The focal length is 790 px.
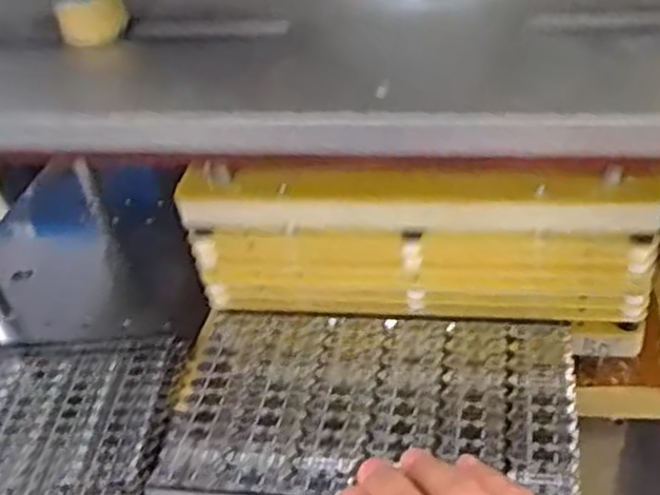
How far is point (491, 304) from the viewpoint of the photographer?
0.43 metres

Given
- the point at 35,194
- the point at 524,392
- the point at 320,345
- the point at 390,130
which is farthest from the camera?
the point at 35,194

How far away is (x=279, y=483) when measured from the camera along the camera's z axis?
35.9cm

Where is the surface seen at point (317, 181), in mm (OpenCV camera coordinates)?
(-6, -33, 406)

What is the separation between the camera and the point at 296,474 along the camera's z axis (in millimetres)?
362

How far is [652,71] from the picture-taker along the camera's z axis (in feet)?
1.14

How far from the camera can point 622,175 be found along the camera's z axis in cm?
37.1

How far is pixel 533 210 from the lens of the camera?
386 mm

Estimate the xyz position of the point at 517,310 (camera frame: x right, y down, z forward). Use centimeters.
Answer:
(10.4, 3.5, 42.9)

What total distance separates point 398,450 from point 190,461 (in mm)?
99

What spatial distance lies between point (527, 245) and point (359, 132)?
0.12 meters

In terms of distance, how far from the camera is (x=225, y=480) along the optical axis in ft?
1.20

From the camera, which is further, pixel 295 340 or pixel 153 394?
pixel 153 394

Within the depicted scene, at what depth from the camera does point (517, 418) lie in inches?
14.44

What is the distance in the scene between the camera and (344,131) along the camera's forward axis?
34.1 cm

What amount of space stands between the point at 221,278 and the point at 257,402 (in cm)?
8.5

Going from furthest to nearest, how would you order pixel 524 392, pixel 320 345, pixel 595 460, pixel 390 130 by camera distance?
pixel 595 460 > pixel 320 345 > pixel 524 392 > pixel 390 130

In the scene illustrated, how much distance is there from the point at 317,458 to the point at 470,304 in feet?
0.41

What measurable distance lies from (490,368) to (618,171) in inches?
4.51

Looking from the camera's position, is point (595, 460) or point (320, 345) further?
point (595, 460)

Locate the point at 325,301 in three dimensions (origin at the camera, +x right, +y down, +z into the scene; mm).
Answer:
(-2, 31, 450)

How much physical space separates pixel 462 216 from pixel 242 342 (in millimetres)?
136

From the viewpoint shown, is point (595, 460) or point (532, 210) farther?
point (595, 460)
